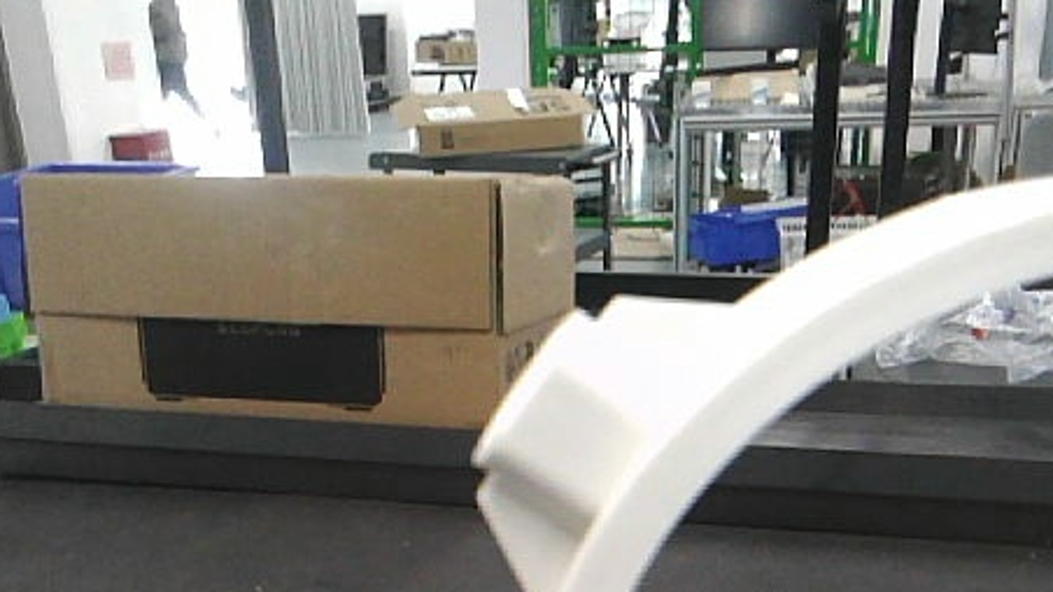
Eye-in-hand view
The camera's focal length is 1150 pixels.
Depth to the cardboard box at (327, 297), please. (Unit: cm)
99.9 centimeters.
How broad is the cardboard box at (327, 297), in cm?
21.1 centimeters.
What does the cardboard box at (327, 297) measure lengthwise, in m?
0.496 meters.
